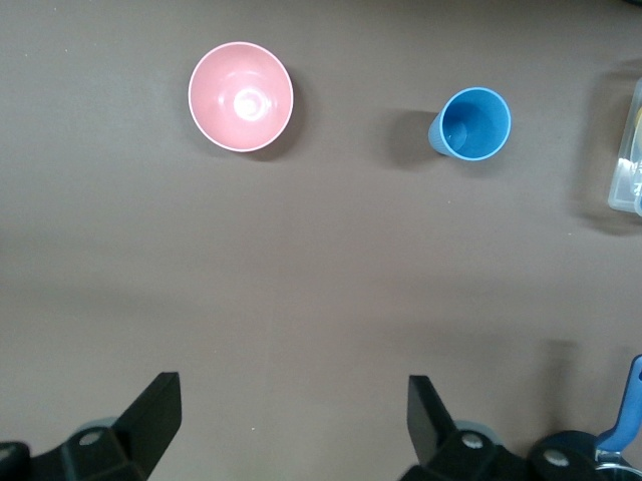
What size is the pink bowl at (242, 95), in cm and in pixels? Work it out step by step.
Physical size ≈ 13.5 cm
Edge pixels: (202, 58), (279, 134)
Apparent size = √((279 - 202)² + (134 - 58)²) = 108 px
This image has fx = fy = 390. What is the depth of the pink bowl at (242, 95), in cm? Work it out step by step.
Depth = focal length · physical size / apparent size = 390 · 13.5 / 108 = 48.8 cm
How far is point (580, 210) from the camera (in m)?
0.567
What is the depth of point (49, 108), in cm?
55.3
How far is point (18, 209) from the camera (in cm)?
57.7
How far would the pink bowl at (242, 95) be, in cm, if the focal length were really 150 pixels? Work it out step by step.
Depth = focal length · physical size / apparent size = 150 · 13.5 / 108 = 18.8 cm
